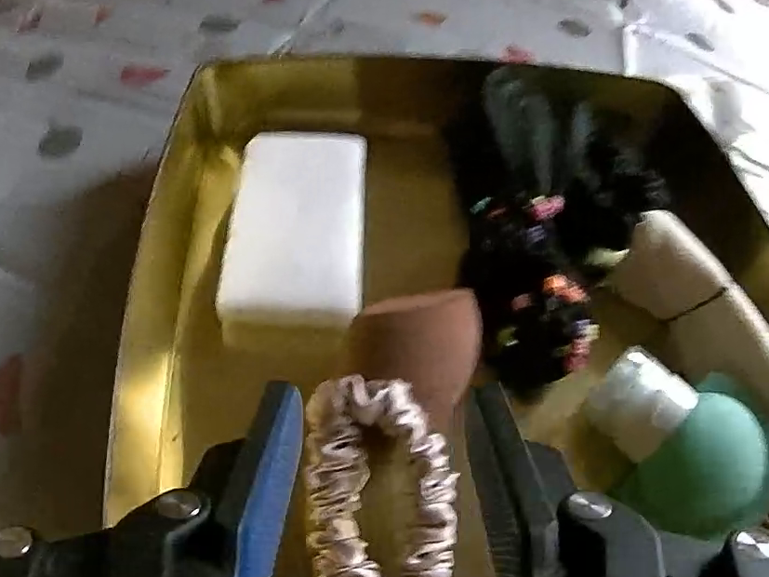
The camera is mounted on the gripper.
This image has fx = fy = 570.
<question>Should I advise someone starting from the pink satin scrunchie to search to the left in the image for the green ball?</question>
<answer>No.</answer>
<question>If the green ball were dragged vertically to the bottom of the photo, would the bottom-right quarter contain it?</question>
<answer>Yes.</answer>
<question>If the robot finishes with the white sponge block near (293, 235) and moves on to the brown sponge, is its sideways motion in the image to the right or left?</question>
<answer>Right.</answer>
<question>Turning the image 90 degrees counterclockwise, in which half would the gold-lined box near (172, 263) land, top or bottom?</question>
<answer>Bottom.</answer>
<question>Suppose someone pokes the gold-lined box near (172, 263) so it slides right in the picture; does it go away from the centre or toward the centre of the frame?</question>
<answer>Toward the centre.</answer>
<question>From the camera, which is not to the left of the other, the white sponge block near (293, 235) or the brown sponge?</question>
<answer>The brown sponge.</answer>
